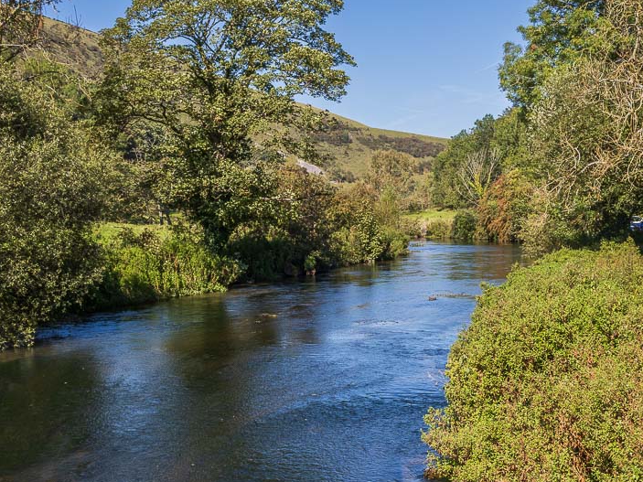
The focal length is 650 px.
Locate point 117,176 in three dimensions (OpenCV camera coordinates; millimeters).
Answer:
(-7584, -2388, 24317)

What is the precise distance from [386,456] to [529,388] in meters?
3.17

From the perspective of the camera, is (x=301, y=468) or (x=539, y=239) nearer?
(x=301, y=468)

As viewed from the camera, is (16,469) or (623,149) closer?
(16,469)

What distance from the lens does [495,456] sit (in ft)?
27.3

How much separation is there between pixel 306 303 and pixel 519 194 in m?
37.8

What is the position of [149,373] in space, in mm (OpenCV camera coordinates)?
(-4347, 3354, 16619)

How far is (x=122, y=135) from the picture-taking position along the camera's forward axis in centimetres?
3307

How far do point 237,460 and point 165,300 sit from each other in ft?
65.7

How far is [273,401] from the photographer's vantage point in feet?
46.2

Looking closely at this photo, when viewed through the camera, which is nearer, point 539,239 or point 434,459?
point 434,459

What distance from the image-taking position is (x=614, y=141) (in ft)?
63.4

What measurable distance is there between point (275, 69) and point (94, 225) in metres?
11.3

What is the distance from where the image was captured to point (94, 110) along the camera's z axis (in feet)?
105

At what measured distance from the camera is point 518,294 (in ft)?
40.4

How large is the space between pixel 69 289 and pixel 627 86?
1829cm

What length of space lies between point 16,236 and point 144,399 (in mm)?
8055

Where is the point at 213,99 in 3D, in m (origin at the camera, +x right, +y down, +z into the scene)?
(-5.32, -7.00, 32.03)

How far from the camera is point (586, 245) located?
29.7 meters

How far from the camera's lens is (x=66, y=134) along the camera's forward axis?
79.6 ft

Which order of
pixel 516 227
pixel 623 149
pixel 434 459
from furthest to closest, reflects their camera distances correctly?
1. pixel 516 227
2. pixel 623 149
3. pixel 434 459

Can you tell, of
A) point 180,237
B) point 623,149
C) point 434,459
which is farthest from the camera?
point 180,237

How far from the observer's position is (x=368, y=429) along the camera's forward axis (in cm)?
1206
